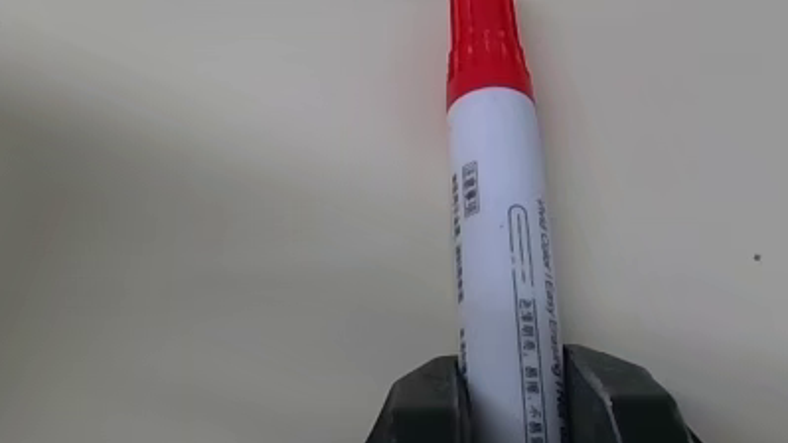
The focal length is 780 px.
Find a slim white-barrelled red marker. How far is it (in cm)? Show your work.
Location: (510, 394)
Edges: (461, 364), (561, 358)
Apparent span = sqrt((561 - 461)^2 + (364 - 358)^2) = 100 px
Real span: about 1.2 cm
Distance = focal length * real span / apparent span = 780 * 1.2 / 100 = 9.4 cm
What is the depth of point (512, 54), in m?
0.112
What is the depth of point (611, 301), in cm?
11.5
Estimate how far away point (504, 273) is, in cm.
9.7
